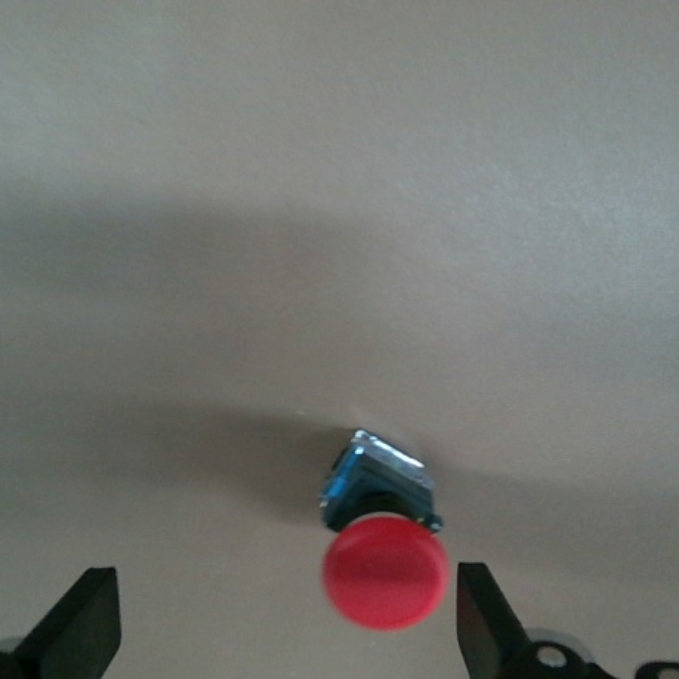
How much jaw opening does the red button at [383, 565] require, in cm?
About 3.7 cm
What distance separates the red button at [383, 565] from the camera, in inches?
About 6.7 in
